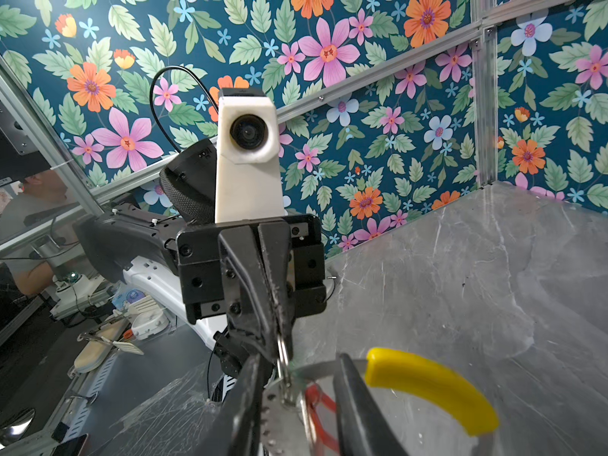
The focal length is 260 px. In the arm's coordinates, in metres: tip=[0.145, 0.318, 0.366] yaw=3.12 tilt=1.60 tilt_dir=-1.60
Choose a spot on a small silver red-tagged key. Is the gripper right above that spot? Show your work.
Small silver red-tagged key: at (280, 418)
Spot straight below the gripper: below the picture
Error right in the picture: about 0.001 m
Error up in the picture: about -0.024 m (measured parallel to the ground, though from here the point appears above the landing spot)
Picture right, in the arm's axes = (cos(yaw), sin(yaw)) = (cos(3.12), sin(3.12)) = (-1.000, 0.022)
Picture up, in the arm's axes = (-sin(yaw), cos(yaw)) = (-0.022, -1.000)
Move = error right * picture right + error up * picture up = 0.001 * (-1.000, 0.022) + (-0.024) * (-0.022, -1.000) = (0.000, 0.024) m
Goal = tip + move = (0.145, 0.318) + (0.000, 0.024) = (0.145, 0.342) m
Length of the move = sqrt(0.000^2 + 0.024^2) = 0.024 m
Lined up (within 0.02 m)? 0.024 >= 0.02, so no
